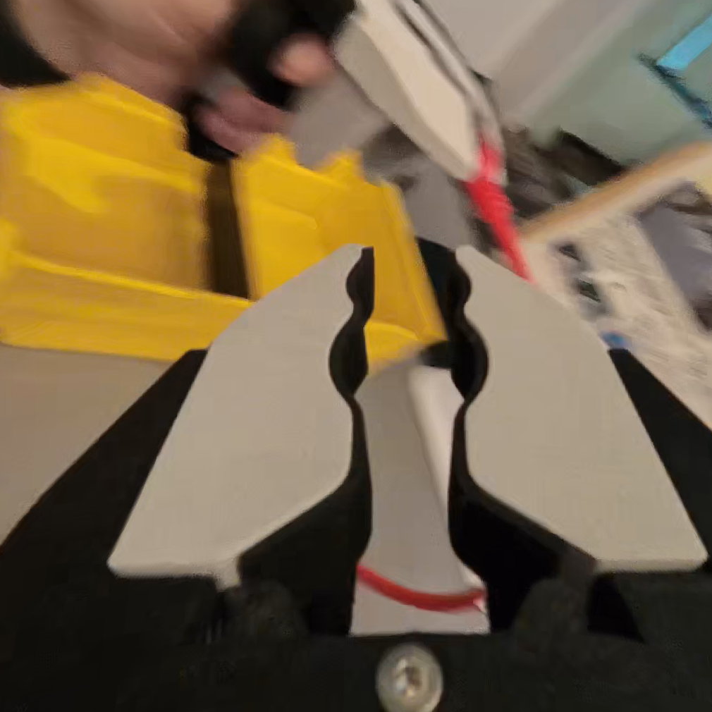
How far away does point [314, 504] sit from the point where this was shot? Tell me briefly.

It's roughly 7.4 centimeters from the lens.

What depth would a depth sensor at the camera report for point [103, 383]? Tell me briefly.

That's 39.4 centimeters.

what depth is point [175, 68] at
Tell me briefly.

It's about 22.1 centimeters away.

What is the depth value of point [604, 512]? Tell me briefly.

It's roughly 6.9 centimeters from the lens.

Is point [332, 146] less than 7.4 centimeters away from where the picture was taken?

No.

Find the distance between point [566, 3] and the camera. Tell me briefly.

About 299.6 centimeters.

